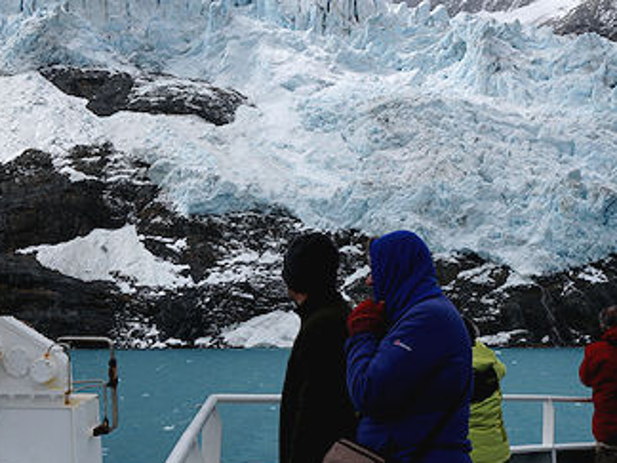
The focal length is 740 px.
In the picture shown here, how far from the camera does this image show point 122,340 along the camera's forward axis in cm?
3461

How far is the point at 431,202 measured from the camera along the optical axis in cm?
3543

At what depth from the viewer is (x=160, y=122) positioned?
4261 centimetres

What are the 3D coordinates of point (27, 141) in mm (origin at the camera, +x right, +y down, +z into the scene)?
(-16056, -5139, 42090)

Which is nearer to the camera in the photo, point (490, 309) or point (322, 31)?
point (490, 309)

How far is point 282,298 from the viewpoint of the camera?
3595 centimetres

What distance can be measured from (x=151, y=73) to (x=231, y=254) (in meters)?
16.3

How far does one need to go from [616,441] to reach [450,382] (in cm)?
337

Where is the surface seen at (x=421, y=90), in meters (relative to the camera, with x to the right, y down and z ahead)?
(6.52, -8.14, 42.36)

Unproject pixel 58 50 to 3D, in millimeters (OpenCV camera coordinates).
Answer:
(-15082, -10899, 43894)

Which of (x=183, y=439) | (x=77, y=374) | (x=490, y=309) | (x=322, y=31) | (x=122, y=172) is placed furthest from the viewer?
(x=322, y=31)

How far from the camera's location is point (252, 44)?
47024 millimetres

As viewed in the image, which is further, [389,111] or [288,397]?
[389,111]

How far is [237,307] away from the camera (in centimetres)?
3547

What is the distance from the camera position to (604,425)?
476cm

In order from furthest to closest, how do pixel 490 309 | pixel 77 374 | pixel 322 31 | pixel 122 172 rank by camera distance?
pixel 322 31
pixel 122 172
pixel 490 309
pixel 77 374

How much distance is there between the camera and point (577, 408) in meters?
18.3

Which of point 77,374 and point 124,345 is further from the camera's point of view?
point 124,345

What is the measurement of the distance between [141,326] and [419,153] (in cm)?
1589

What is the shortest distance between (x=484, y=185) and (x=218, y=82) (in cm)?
1980

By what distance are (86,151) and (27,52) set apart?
7.77 metres

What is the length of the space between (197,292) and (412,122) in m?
14.0

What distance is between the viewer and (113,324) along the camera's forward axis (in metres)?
35.1
